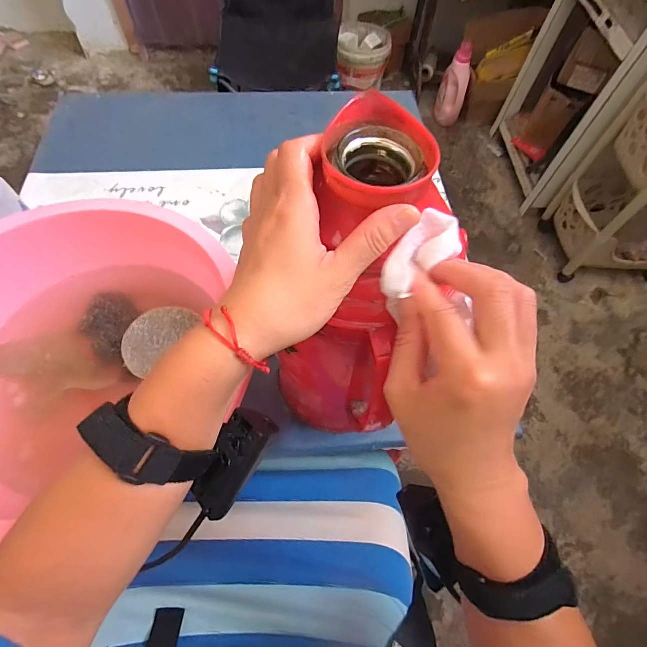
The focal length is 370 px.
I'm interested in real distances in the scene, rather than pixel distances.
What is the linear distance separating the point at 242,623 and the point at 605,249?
1.33 metres

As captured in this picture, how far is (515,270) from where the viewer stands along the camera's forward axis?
1345mm

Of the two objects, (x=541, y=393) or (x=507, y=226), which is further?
(x=507, y=226)

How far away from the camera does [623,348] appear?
123.5 centimetres

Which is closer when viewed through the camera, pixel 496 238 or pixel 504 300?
pixel 504 300

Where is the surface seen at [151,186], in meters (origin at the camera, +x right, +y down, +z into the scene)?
(-0.329, -0.262, 0.706)

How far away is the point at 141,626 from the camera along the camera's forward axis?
0.40 meters

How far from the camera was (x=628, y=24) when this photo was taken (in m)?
1.01

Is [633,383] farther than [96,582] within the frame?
Yes

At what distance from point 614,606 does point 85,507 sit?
1264 mm

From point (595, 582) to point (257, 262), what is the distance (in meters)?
1.24

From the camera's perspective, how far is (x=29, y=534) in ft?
0.63

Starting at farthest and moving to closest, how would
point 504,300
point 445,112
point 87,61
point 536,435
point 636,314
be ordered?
point 87,61, point 445,112, point 636,314, point 536,435, point 504,300

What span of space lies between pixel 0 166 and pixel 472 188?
6.291ft

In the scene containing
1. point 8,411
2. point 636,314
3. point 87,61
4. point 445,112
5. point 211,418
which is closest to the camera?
point 211,418

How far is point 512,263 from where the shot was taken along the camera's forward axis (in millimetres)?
1364

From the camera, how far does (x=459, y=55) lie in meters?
1.46

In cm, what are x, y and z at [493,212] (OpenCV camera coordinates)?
(67.3, -43.8, 146.2)

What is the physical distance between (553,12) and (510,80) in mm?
252

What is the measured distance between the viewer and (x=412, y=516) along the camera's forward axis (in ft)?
0.88

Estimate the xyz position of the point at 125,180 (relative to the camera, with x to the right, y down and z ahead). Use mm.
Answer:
(-380, -274, 709)

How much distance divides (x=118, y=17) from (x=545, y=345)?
7.423ft

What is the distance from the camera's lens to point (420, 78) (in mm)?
1670
